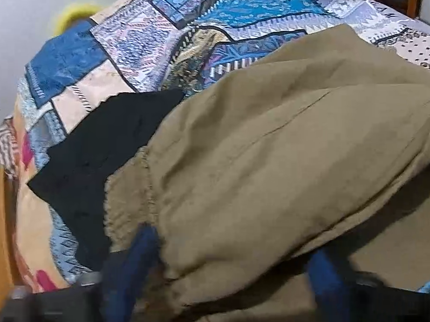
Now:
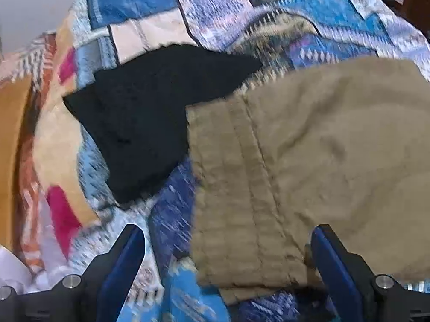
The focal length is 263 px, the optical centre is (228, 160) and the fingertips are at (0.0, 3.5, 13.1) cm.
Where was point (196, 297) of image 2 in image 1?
out of view
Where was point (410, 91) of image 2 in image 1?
[343, 61]
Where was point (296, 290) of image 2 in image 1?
out of view
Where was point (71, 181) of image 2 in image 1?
[50, 264]
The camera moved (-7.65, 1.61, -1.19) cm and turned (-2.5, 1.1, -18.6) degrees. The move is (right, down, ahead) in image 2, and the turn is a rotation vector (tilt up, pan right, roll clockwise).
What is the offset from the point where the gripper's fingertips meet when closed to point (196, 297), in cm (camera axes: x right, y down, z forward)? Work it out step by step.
Match in image 1: out of view, so can't triangulate
Depth ≈ 14.9 cm
Right of the camera ≈ -2.0 cm
Down from the camera ≈ 8.7 cm
Offset = (right, down, depth) - fingertips = (-2.0, 8.7, 14.9) - (0.0, 3.5, 13.1) = (-2.0, 5.2, 1.8) cm
Would the fingertips close on that exact spot? no
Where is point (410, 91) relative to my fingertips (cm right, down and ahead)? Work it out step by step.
Match in image 1: (343, 61)
Lens distortion: too large to triangulate
Depth ≈ 21.4 cm
Right of the camera ≈ 18.6 cm
Down from the camera ≈ -7.1 cm
Offset = (right, down, depth) - fingertips = (18.6, -7.1, 21.4) - (0.0, 3.5, 13.1) = (18.6, -10.6, 8.3) cm
Would the fingertips close on that exact spot? no
